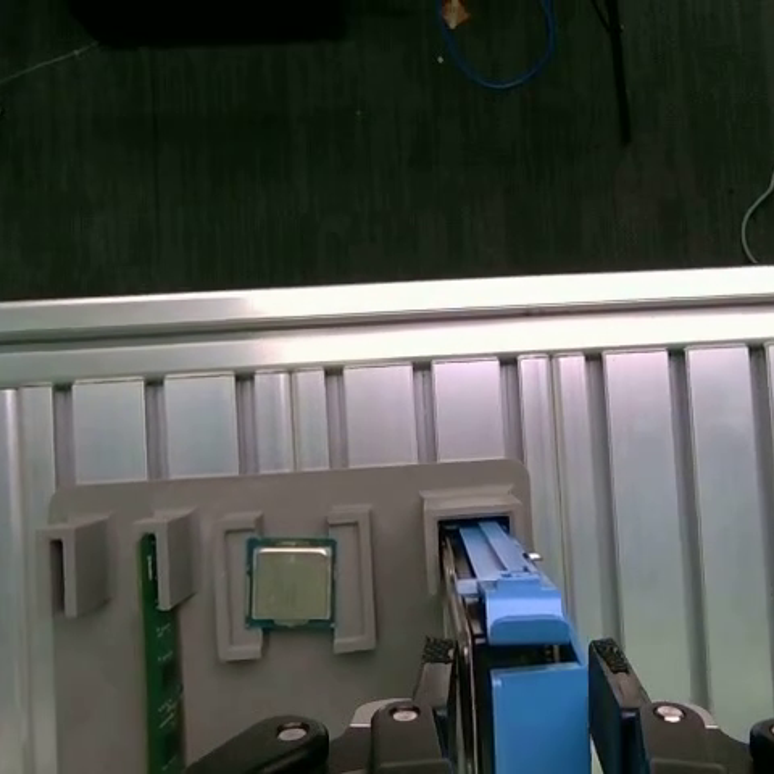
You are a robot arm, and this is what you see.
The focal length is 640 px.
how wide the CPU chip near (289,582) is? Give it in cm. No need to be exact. 3 cm.
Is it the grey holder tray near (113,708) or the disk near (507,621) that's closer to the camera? The disk.
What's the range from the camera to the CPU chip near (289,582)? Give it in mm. 263 mm.
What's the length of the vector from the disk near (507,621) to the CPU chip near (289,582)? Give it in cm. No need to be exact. 15 cm.
